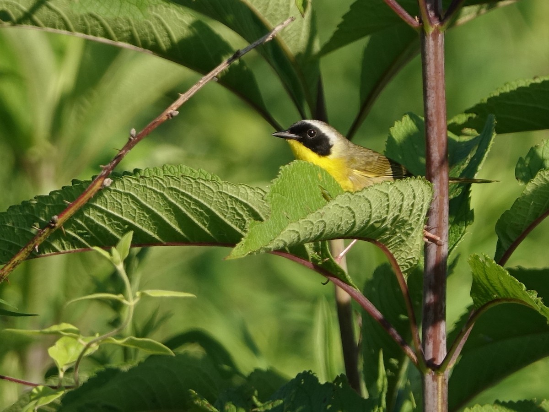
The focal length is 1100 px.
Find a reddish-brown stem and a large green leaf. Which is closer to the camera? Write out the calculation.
Reddish-brown stem: at (346, 322), depth ≈ 69.2 cm
Large green leaf: at (340, 214), depth ≈ 55.5 cm
Depths: 55.5 < 69.2
Closer: large green leaf
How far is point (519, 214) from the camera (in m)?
0.624
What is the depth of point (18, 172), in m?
0.842
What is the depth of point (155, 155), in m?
0.863
